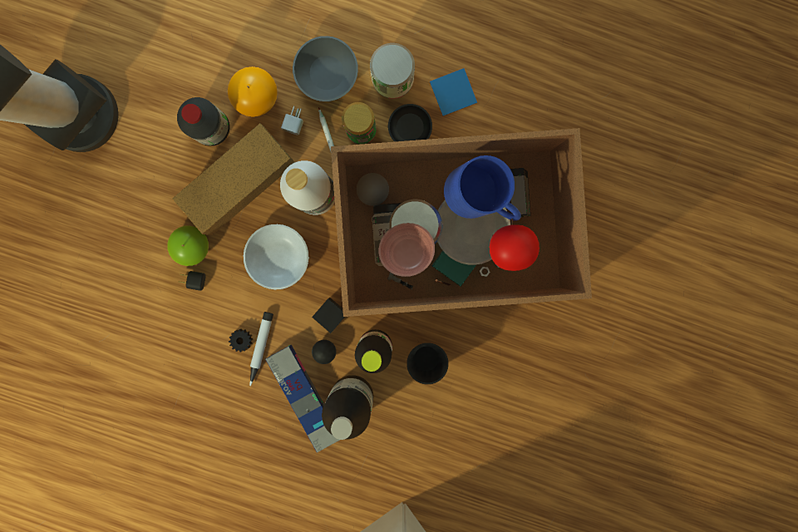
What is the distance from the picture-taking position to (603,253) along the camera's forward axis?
1587 millimetres

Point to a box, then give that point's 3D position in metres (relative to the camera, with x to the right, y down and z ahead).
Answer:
(521,191), at (0.206, -0.125, 1.507)

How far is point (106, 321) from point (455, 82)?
746mm

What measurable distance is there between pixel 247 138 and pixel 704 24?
0.82 metres

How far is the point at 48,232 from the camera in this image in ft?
5.20

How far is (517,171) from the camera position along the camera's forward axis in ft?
4.95

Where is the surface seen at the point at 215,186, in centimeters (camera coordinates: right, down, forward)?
(-30.7, -13.3, 150.3)

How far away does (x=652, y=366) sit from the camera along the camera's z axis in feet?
5.21

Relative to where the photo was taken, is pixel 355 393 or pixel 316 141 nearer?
pixel 355 393

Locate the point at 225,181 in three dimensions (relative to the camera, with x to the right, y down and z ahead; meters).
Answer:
(-0.290, -0.141, 1.503)

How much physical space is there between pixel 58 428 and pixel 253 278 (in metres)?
0.44

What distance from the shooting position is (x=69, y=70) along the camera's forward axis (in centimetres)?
147.4

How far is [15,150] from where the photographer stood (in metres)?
1.58

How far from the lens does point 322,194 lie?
1390 mm

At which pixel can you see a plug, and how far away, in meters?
(194,280), 1.558 meters

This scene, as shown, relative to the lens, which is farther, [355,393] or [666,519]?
[666,519]

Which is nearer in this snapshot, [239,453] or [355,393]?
[355,393]

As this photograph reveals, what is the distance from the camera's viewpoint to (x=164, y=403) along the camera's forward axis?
1.59 m

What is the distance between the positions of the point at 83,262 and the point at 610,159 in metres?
0.95
